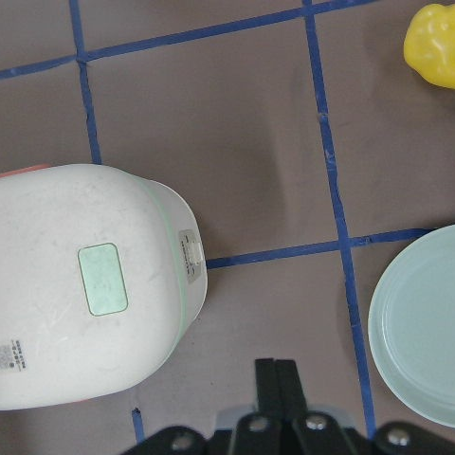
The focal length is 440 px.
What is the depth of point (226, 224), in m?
0.467
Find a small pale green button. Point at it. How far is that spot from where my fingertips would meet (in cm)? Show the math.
Where the fingertips would meet: at (274, 386), depth ≈ 16.0 cm
Small pale green button: at (100, 260), depth ≈ 28.5 cm
Forward = object depth − fingertip depth = 28.5 − 16.0 = 12.5 cm
Right of the fingertips ≈ -10.3 cm
Down from the fingertips ≈ -3.7 cm
Straight-line distance = √(forward² + right² + down²) = √(12.5² + (-10.3)² + (-3.7)²) = 16.6 cm
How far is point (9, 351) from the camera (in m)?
0.293
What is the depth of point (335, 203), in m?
0.454
